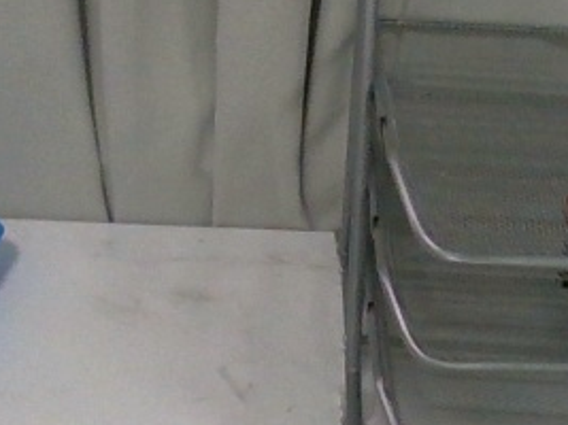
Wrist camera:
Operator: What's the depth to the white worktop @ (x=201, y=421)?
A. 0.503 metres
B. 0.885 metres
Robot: A
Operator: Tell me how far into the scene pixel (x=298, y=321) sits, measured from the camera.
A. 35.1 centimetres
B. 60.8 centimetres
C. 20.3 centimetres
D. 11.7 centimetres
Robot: B
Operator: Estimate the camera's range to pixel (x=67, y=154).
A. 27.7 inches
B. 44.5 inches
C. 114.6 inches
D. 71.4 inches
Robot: A
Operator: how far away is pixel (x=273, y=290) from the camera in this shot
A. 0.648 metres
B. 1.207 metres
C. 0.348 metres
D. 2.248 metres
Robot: A
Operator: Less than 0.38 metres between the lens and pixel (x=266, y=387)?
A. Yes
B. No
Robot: B
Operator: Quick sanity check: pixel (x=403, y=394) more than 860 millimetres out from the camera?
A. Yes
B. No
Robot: B
